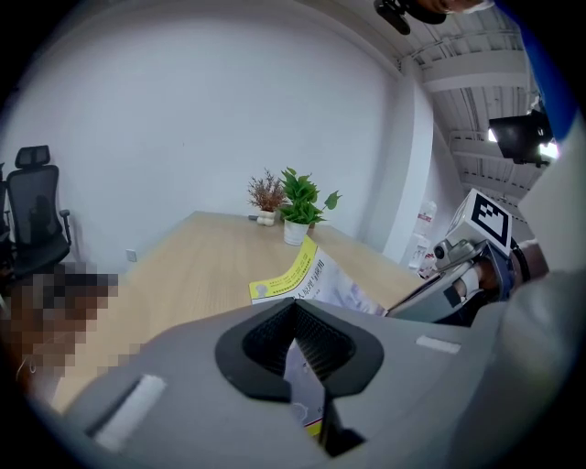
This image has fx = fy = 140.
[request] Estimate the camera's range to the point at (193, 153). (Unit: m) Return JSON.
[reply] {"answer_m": 0.657}
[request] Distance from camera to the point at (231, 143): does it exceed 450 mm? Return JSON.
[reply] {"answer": true}
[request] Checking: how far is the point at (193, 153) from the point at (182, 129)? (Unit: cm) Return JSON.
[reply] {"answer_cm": 17.2}
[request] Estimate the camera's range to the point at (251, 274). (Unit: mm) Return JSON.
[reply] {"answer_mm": 328}
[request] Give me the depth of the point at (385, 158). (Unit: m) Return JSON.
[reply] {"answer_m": 1.154}
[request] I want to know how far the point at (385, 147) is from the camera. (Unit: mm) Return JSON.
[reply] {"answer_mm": 1113}
